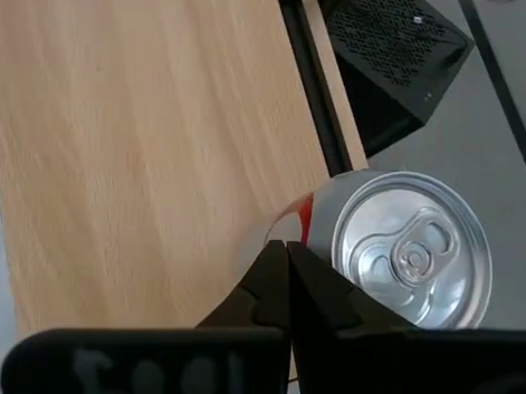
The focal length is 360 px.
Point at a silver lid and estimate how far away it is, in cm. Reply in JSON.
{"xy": [411, 250], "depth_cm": 10.5}
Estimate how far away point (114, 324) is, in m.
0.187
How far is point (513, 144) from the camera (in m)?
1.275
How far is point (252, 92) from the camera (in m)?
0.234
